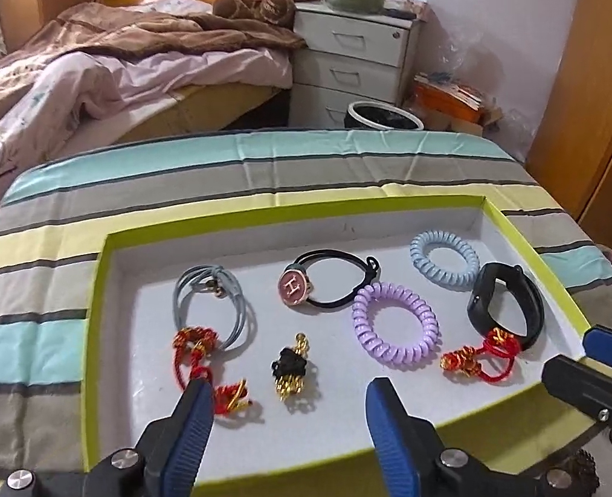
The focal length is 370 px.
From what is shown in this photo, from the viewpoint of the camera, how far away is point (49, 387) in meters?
0.155

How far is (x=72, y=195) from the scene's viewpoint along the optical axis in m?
0.286

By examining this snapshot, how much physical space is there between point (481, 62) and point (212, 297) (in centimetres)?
162.7

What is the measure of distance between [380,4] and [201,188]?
1127 millimetres

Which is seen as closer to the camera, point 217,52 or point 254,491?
point 254,491

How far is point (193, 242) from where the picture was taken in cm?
22.7

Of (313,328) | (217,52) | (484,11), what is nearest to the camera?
(313,328)

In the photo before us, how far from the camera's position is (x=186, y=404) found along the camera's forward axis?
0.312 feet

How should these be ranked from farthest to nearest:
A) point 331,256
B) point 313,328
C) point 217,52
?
1. point 217,52
2. point 331,256
3. point 313,328

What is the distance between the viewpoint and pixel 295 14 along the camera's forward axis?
110.1cm

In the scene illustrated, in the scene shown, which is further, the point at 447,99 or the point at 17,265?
the point at 447,99

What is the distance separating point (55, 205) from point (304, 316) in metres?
0.243

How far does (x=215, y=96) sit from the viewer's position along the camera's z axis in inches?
37.82

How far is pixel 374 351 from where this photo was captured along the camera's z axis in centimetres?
19.1

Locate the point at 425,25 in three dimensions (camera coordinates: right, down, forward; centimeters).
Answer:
(50.2, -95.7, 130.9)

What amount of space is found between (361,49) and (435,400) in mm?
1205

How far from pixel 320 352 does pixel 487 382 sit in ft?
0.326

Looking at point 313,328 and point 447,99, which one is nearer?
point 313,328

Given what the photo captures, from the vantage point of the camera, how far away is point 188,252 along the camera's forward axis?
22.9cm

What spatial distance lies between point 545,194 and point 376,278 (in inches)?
11.14

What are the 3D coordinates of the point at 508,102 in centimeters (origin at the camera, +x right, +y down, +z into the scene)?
(89.8, -67.5, 139.2)

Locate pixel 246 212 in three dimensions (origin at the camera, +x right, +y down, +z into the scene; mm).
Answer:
(-37, -22, 229)

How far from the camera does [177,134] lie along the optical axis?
0.869m
